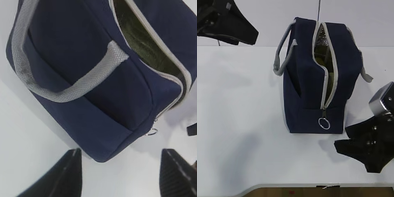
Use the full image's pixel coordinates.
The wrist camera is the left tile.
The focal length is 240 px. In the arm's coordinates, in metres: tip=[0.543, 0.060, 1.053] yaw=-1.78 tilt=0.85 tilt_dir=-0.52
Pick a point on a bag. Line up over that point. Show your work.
Bag: at (108, 92)
Where the gripper would land: (60, 196)
Offset right in the image: about 0.015 m
Offset up in the image: about 0.085 m
Image right, in the arm's axes = (cos(yaw), sin(yaw)) = (cos(-1.78), sin(-1.78)) = (-0.208, -0.978)
Image up, in the arm's axes = (-sin(yaw), cos(yaw)) = (0.978, -0.208)
Move = offset right * image right + offset up * image up = 0.015 * (-0.208, -0.978) + 0.085 * (0.978, -0.208) = (0.080, -0.032) m
Target = tip + move = (0.543, 0.060) + (0.080, -0.032) = (0.623, 0.028) m
Distance to move = sqrt(0.080^2 + (-0.032)^2) = 0.086 m
Lined up before moving (within 0.02 m)? 0.086 >= 0.02, so no
